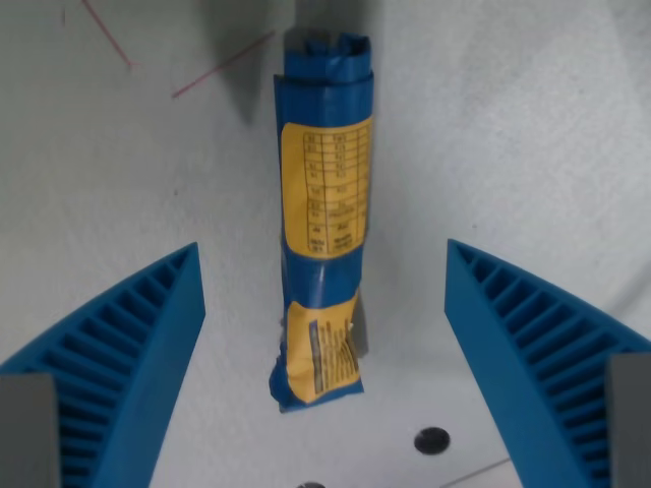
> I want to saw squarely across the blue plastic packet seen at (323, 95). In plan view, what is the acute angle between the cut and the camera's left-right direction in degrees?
2
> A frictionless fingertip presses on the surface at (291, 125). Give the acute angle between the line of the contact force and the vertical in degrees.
47
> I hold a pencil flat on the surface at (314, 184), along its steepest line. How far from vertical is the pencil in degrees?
66
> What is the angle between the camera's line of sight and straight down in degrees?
26
